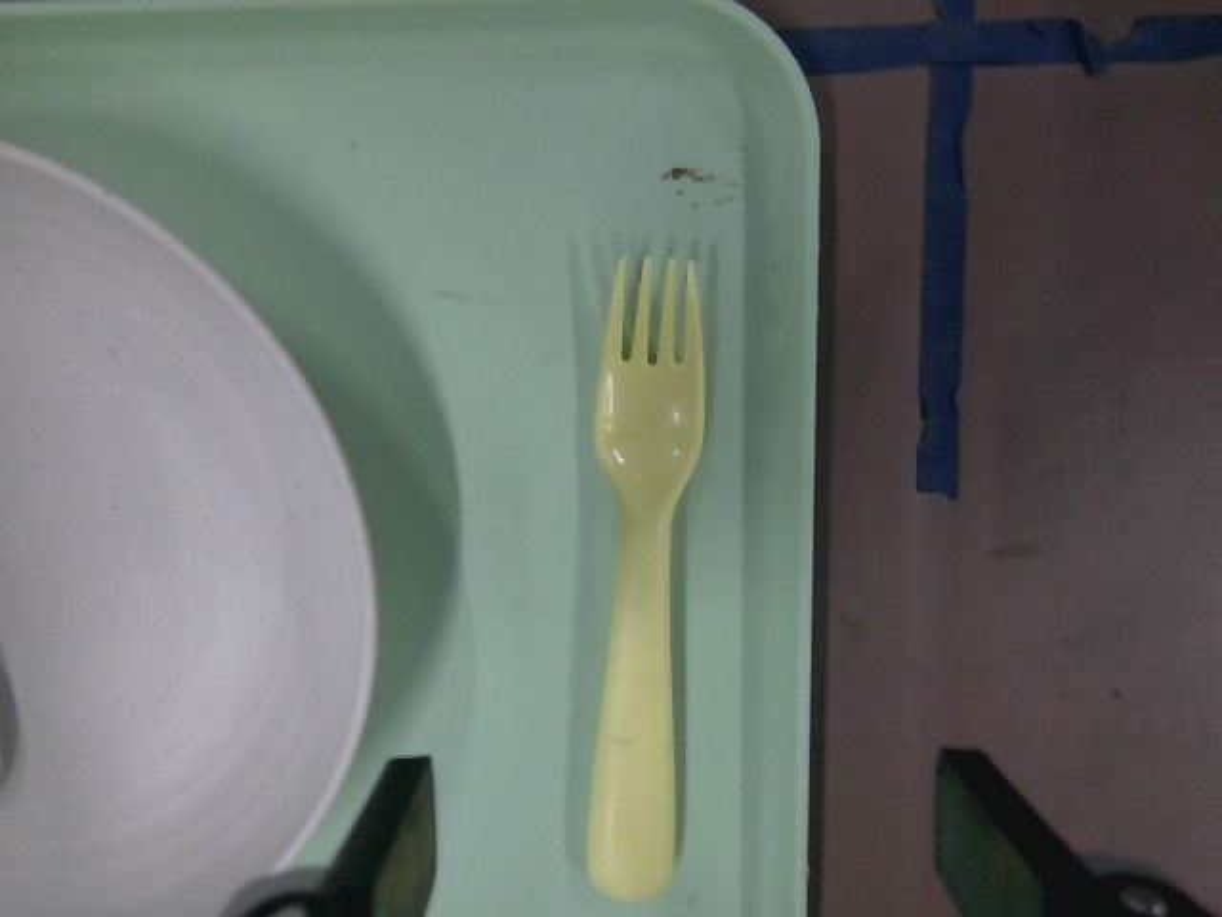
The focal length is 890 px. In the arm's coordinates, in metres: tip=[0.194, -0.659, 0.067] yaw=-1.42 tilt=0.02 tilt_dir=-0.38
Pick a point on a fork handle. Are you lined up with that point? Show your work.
Fork handle: pixel (631, 851)
Going straight down, the gripper lands at: (664, 681)
Offset right in the picture ~ -0.009 m
Offset up in the picture ~ -0.045 m
Picture right, in the arm's axes = (cos(yaw), sin(yaw)) = (cos(-1.42), sin(-1.42)) = (0.150, -0.989)
Picture up, in the arm's axes = (-sin(yaw), cos(yaw)) = (0.989, 0.150)
Move = offset right * picture right + offset up * picture up = -0.009 * (0.150, -0.989) + (-0.045) * (0.989, 0.150) = (-0.046, 0.002) m
New position = tip + move = (0.194, -0.659) + (-0.046, 0.002) = (0.148, -0.657) m
Length of the move = sqrt((-0.046)**2 + 0.002**2) = 0.046 m
Lined up (within 0.02 m)? 0.046 >= 0.02, so no
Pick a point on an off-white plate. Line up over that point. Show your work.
Off-white plate: pixel (188, 581)
Going straight down, the gripper lands at: (664, 681)
Offset right in the picture ~ -0.113 m
Offset up in the picture ~ 0.026 m
Picture right, in the arm's axes = (cos(yaw), sin(yaw)) = (cos(-1.42), sin(-1.42)) = (0.150, -0.989)
Picture up, in the arm's axes = (-sin(yaw), cos(yaw)) = (0.989, 0.150)
Move = offset right * picture right + offset up * picture up = -0.113 * (0.150, -0.989) + 0.026 * (0.989, 0.150) = (0.009, 0.116) m
New position = tip + move = (0.194, -0.659) + (0.009, 0.116) = (0.203, -0.543) m
Length of the move = sqrt(0.009**2 + 0.116**2) = 0.116 m
Lined up before the move (within 0.02 m)? 0.116 >= 0.02, so no
